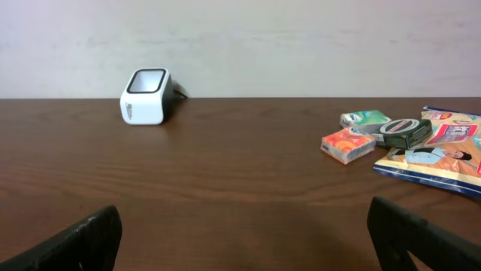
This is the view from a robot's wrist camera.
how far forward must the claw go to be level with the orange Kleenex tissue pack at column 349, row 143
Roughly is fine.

27 cm

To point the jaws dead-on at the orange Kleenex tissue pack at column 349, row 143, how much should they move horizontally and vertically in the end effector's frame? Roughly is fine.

right: 17 cm; down: 10 cm

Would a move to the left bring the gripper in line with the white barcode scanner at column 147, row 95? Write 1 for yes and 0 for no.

1

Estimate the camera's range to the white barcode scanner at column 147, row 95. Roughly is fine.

48 cm

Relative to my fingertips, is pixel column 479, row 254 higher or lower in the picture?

lower

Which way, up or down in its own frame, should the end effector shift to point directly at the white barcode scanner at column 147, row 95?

down

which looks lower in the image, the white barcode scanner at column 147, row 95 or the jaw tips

the jaw tips

